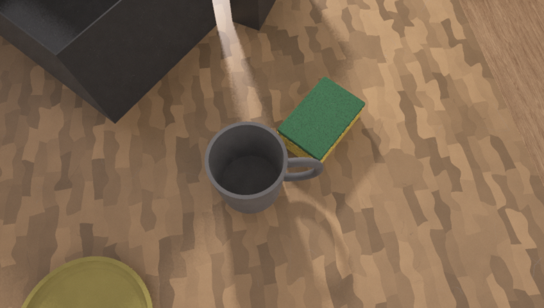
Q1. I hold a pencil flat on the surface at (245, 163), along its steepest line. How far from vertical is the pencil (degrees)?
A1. 90

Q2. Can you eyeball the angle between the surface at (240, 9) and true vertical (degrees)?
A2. 0

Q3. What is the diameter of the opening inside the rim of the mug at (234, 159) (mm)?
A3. 75

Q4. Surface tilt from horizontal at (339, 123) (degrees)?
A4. 0

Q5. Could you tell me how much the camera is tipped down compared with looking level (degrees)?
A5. 68

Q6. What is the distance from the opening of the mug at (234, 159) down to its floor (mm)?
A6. 76

